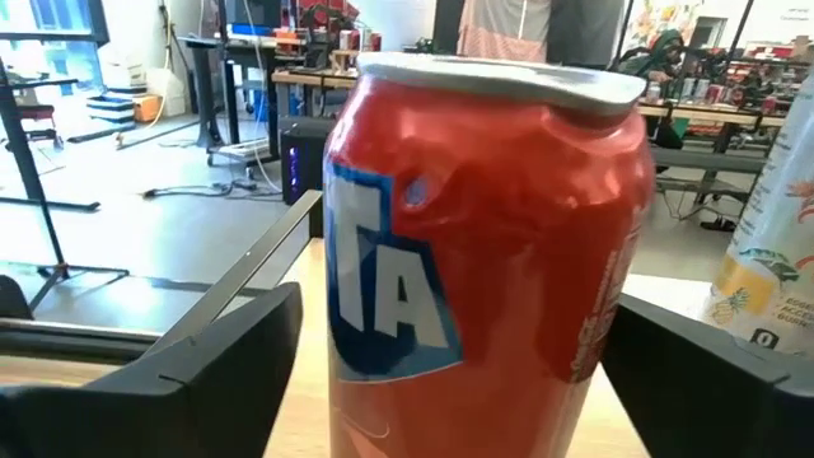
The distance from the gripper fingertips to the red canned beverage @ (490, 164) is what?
About 5.3 cm

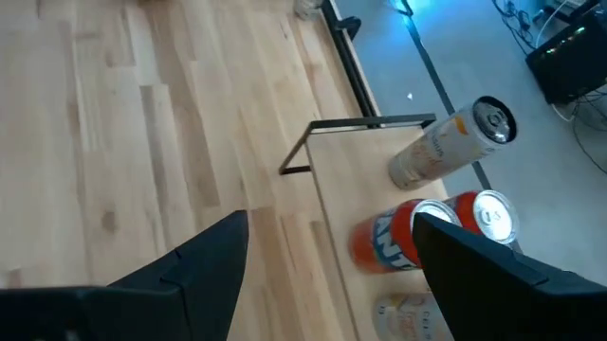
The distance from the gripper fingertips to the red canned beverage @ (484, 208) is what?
About 25.3 cm

